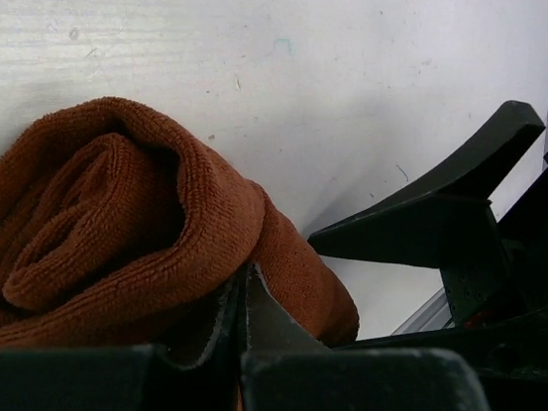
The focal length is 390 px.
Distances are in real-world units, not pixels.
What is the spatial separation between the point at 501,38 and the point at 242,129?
368mm

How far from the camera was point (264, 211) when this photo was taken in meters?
0.155

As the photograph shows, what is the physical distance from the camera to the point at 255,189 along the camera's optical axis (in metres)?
0.157

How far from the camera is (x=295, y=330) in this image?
0.275ft

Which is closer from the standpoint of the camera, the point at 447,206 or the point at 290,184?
the point at 447,206

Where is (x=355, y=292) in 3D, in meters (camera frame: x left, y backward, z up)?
(-0.057, -0.276, -0.062)

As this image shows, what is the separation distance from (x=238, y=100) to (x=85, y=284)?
0.364 ft

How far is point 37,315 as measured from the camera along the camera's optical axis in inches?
3.89

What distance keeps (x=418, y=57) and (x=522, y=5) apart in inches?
10.04

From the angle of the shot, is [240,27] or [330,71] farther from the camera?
[330,71]

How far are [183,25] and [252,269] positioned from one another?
0.103m

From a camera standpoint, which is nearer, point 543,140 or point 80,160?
point 80,160

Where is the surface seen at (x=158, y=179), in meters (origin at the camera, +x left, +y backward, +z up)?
(0.035, -0.114, 0.008)

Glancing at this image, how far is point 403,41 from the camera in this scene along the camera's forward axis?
10.80 inches

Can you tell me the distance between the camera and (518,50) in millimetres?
450

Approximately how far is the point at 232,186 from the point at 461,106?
1.009ft

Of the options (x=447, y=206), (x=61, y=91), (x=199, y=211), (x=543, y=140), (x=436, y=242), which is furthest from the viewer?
(x=543, y=140)

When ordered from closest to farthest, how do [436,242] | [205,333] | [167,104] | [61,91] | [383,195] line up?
[205,333] < [61,91] < [167,104] < [436,242] < [383,195]

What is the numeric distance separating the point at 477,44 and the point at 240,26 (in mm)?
290

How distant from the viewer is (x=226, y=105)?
176 millimetres

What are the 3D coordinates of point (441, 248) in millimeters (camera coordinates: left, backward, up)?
(-91, -210, -23)

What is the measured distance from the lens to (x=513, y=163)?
17.2 centimetres

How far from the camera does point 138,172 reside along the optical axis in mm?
109
